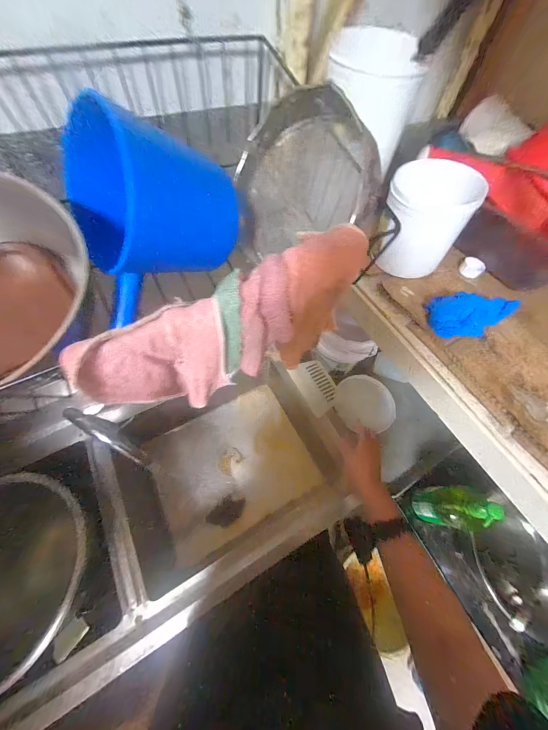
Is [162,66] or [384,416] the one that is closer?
[162,66]

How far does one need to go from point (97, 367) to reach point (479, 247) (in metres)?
0.586

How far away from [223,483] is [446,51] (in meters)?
1.133

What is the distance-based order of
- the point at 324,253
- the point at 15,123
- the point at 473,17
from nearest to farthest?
the point at 324,253 → the point at 15,123 → the point at 473,17

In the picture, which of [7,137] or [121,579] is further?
[121,579]

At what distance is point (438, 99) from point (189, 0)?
1.620 feet

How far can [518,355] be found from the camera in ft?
1.155

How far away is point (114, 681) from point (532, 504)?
74.6cm

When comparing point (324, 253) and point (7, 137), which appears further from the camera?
point (7, 137)

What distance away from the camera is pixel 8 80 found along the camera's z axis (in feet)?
0.838

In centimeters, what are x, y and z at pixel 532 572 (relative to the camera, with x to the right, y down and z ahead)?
(64.3, 51.6, 61.4)

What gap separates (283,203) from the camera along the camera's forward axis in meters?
0.346

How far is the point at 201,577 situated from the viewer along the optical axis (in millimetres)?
549

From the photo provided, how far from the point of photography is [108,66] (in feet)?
0.914

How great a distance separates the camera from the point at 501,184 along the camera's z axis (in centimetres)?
38.1

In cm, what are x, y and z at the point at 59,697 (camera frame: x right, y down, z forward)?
(-37.6, 58.3, 43.3)

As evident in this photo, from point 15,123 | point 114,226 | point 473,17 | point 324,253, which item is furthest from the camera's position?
point 473,17

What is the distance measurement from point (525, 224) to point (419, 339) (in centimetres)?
24.2

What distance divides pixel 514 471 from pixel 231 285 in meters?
0.394

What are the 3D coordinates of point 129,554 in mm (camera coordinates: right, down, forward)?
(-320, 420, 546)

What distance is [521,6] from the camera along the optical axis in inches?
16.81

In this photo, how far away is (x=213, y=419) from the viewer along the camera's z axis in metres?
0.882

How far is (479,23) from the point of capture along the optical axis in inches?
16.24
